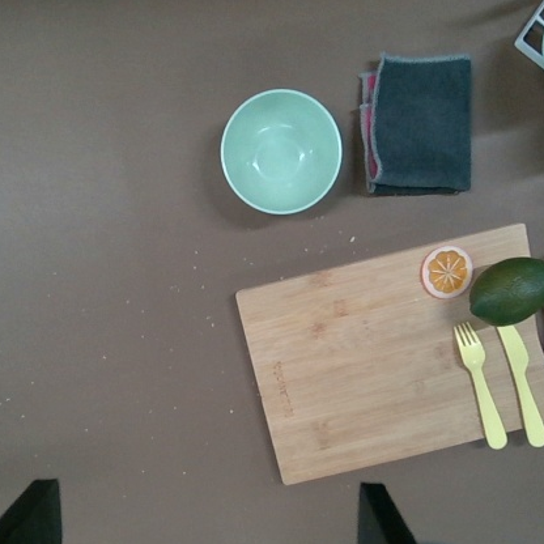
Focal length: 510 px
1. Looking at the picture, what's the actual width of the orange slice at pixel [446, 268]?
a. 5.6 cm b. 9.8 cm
a.
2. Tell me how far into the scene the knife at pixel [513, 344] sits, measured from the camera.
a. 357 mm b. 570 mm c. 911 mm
b.
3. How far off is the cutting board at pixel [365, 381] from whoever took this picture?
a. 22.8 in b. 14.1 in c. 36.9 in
a.
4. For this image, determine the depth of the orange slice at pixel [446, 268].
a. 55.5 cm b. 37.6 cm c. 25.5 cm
a.
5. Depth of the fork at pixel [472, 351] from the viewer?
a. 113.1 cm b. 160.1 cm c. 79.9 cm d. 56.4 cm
d.
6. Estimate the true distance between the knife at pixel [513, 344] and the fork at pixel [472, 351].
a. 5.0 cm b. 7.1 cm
a.
